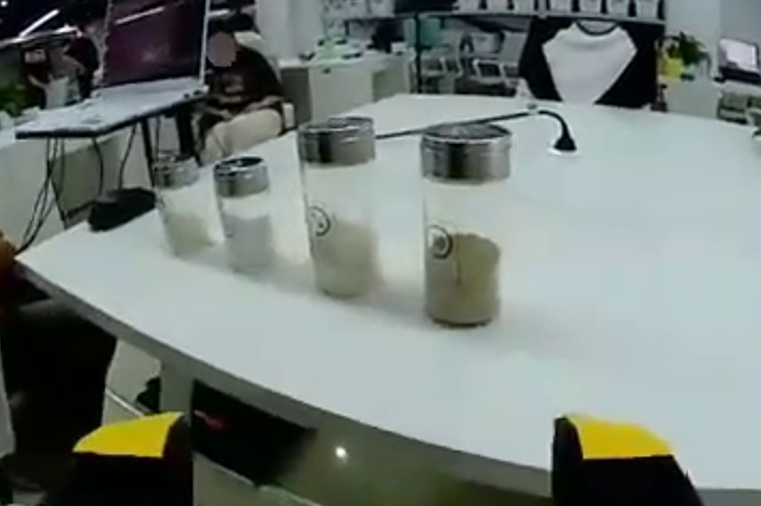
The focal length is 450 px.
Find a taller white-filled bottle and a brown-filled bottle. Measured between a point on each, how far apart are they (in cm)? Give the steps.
Taller white-filled bottle: pixel (339, 204), depth ≈ 30.0 cm
Brown-filled bottle: pixel (464, 221), depth ≈ 25.8 cm
Difference across the image ≈ 7.6 cm
Depth difference = 30.0 − 25.8 = 4.2 cm
Total distance = √(difference across the image² + depth difference²) = √(7.6² + 4.2²) = 8.7 cm
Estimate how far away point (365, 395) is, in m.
0.231
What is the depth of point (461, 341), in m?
0.267
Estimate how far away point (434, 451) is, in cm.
19.7
